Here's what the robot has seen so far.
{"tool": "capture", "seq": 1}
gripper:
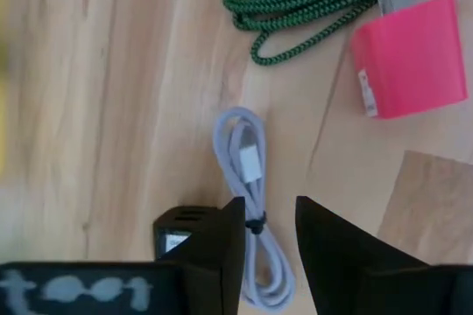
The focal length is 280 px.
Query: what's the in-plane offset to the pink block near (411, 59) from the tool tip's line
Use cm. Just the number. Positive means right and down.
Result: [5.0, -5.5]
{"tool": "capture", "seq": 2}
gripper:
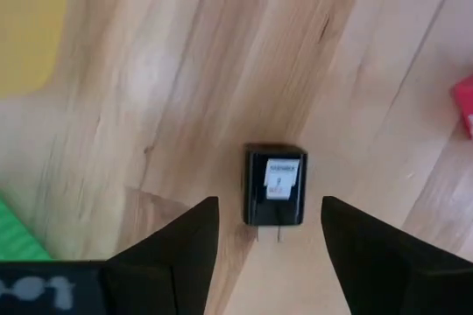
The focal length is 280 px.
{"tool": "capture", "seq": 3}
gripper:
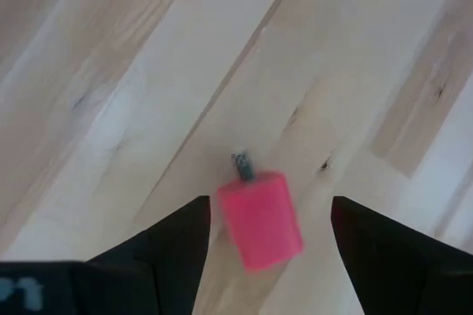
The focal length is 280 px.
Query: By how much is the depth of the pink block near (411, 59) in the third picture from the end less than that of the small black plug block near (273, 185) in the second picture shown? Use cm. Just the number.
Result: 3.3
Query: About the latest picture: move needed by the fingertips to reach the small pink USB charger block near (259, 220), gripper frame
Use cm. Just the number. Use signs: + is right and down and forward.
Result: [-0.4, 1.6, 1.9]
